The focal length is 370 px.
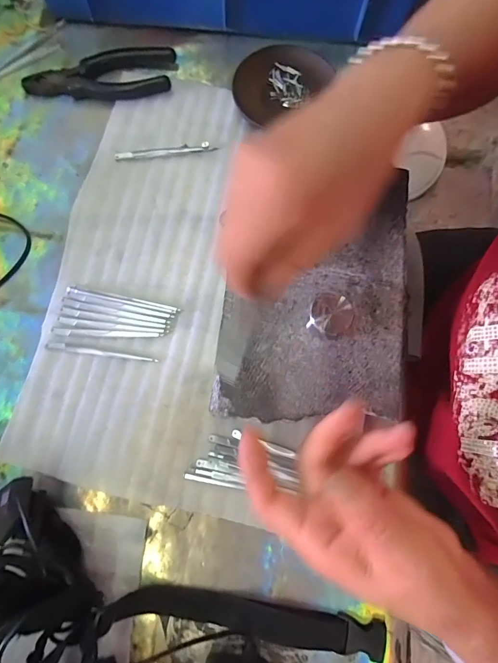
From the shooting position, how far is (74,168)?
1.322 feet

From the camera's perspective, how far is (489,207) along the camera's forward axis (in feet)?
3.379

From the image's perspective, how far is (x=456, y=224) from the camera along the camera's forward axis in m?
1.054

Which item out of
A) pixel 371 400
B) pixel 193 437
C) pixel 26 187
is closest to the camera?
pixel 371 400

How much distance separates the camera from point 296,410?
28.7cm

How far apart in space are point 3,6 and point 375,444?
622 mm

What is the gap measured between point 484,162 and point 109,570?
4.286 feet

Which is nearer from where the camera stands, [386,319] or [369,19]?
[386,319]

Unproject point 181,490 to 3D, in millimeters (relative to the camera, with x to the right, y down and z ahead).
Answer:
(-61, 143, 315)

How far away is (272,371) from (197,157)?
255 mm

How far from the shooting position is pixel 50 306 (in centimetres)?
35.7

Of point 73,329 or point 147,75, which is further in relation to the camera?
point 147,75

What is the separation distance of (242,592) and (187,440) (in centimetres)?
13.9

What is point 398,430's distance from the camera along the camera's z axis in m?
0.195

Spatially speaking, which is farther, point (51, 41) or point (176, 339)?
point (51, 41)

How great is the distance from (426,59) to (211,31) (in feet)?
1.129

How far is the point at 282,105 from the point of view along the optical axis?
43.0 cm

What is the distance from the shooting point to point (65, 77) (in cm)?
41.8

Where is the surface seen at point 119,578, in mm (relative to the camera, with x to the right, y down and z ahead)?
(-112, 214, 297)

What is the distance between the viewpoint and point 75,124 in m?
0.419

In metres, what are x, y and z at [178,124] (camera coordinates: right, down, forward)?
(-0.080, -0.228, 0.426)

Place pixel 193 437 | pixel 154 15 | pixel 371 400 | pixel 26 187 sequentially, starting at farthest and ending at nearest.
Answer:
pixel 154 15
pixel 26 187
pixel 193 437
pixel 371 400

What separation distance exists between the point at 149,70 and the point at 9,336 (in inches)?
13.05
